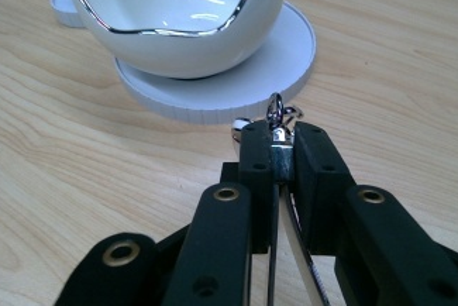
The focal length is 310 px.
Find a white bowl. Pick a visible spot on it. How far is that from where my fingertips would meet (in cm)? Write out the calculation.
Where the fingertips would meet: at (280, 154), depth ≈ 11.2 cm
White bowl: at (181, 20), depth ≈ 24.1 cm
Forward = object depth − fingertip depth = 24.1 − 11.2 = 12.9 cm
Right of the fingertips ≈ -6.8 cm
Down from the fingertips ≈ -9.8 cm
Straight-line distance = √(forward² + right² + down²) = √(12.9² + (-6.8)² + (-9.8)²) = 17.6 cm
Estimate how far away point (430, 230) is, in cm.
17.6
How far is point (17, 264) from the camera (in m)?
0.16
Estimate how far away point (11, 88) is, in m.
0.24
